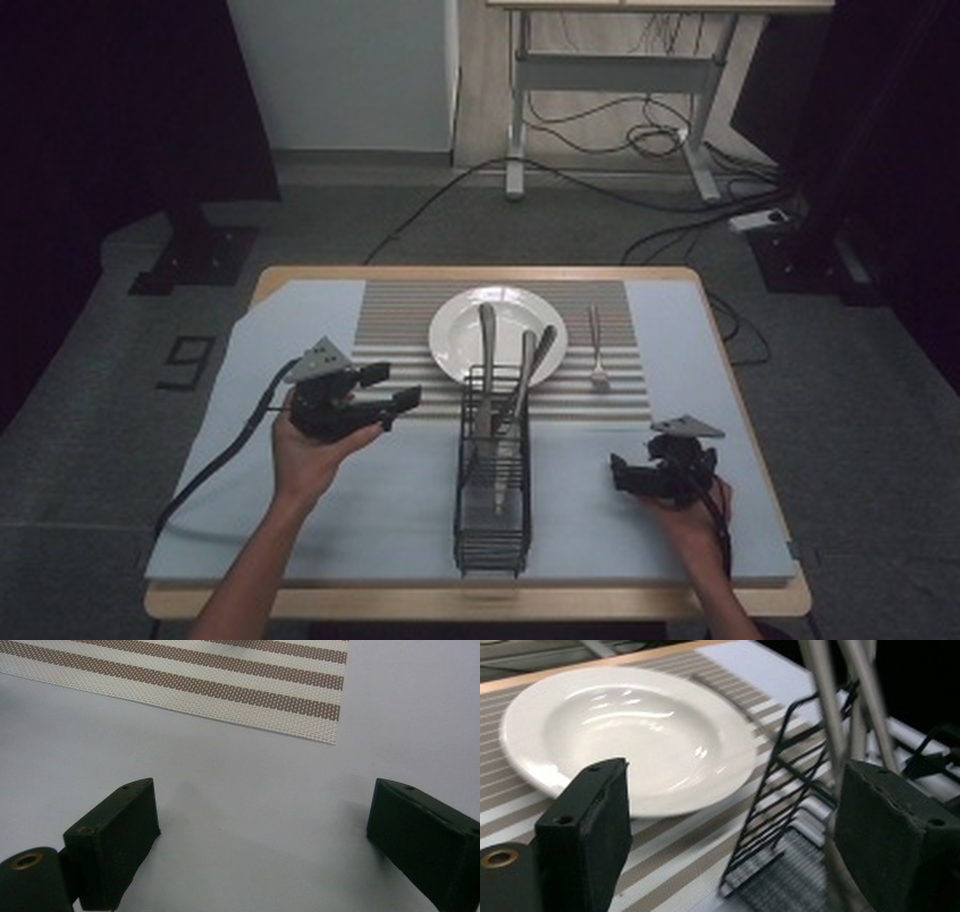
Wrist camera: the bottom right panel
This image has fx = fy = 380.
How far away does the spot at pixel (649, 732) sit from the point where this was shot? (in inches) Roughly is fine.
15 in.

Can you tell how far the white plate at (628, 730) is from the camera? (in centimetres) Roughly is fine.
37 cm.

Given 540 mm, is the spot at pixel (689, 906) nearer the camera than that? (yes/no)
Yes.

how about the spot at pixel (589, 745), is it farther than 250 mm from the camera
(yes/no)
Yes.

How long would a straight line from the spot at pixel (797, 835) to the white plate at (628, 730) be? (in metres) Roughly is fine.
0.19 m.

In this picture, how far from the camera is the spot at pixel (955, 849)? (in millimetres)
73 mm.

